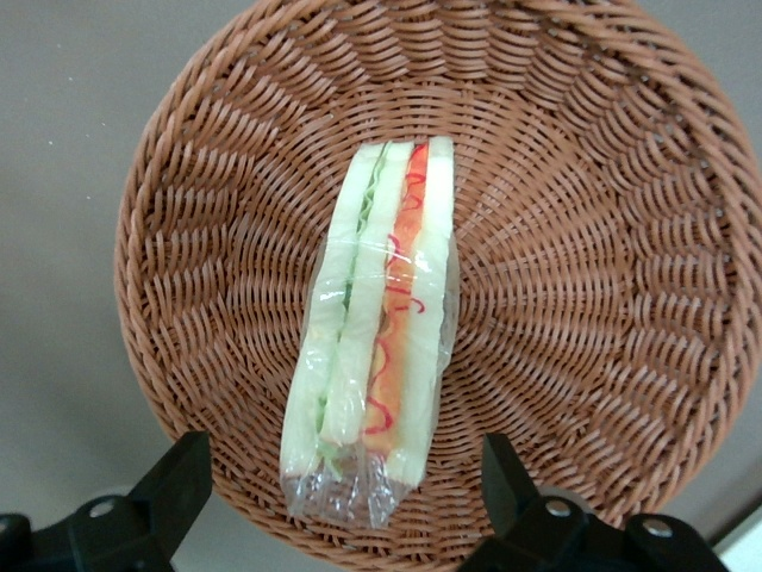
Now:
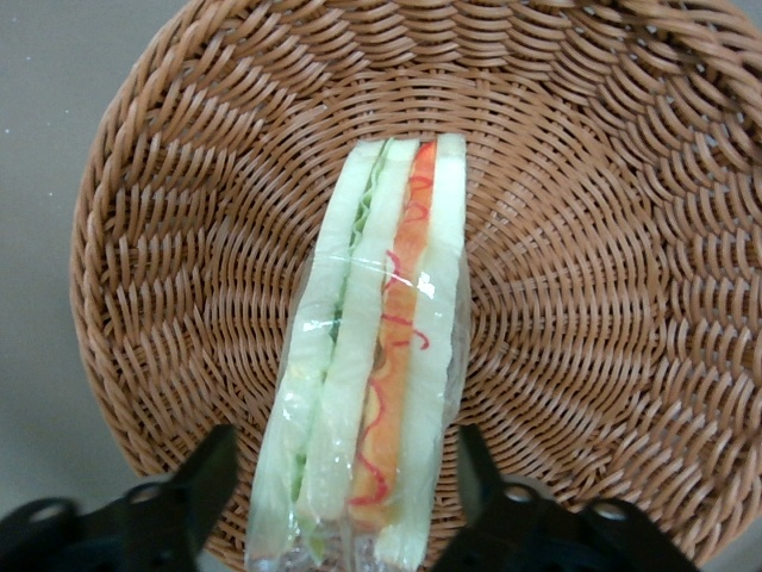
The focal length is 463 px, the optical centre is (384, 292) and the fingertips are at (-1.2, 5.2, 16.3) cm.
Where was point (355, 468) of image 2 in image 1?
[366, 406]
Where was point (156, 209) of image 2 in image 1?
[187, 206]
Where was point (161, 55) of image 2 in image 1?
[195, 75]
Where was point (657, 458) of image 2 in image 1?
[628, 416]
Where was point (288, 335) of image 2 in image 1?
[308, 305]
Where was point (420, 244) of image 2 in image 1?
[416, 228]
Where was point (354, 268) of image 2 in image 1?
[361, 249]
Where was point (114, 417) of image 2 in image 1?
[152, 389]
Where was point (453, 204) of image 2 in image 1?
[443, 195]
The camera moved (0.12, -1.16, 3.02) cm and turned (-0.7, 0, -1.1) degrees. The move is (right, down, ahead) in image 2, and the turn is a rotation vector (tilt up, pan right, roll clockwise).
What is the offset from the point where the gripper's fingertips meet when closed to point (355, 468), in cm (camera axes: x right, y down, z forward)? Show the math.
In image 1: (366, 406)
Lens distortion: small
Corrected for the turn = (366, 406) rotated by (0.7, 0, 1.1) degrees = (364, 400)
Parallax in y = 400 - 468 = -68 px
Pixels from centre = 400 - 292 = 108 px
Depth = (focal length * move down - pixels from centre * move ahead) / parallax = (463 * (-1.16) - 108 * 3.02) / (-68) = (-537.08 - 326.16) / (-68) = -863.24 / (-68) = 12.7 cm
Right of the camera = (x - centre x) * depth / focal length = (355 - 384) * 12.7 / 463 = -0.8 cm
Down from the camera = (y - centre y) * depth / focal length = (468 - 292) * 12.7 / 463 = 4.8 cm
Offset = (right, down, depth) - fingertips = (-0.8, 4.8, 12.7) - (-1.2, 5.2, 16.3) = (0.4, -0.4, -3.6) cm
Between the fingers? maybe
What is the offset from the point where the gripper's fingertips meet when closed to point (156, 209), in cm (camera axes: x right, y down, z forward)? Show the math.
In image 1: (187, 206)
Lens distortion: small
Corrected for the turn = (187, 206) rotated by (0.7, 0, 1.1) degrees = (188, 196)
Parallax in x = 188 - 156 = 32 px
Pixels from centre = 188 - 384 = -196 px
Depth = (focal length * move right - pixels from centre * move ahead) / parallax = (463 * 0.12 - (-196) * 3.02) / 32 = (55.56 - (-591.92)) / 32 = 647.48 / 32 = 20.2 cm
Right of the camera = (x - centre x) * depth / focal length = (156 - 384) * 20.2 / 463 = -9.9 cm
Down from the camera = (y - centre y) * depth / focal length = (209 - 292) * 20.2 / 463 = -3.6 cm
Offset = (right, down, depth) - fingertips = (-9.9, -3.6, 20.2) - (-1.2, 5.2, 16.3) = (-8.7, -8.8, 3.9) cm
Between the fingers? no
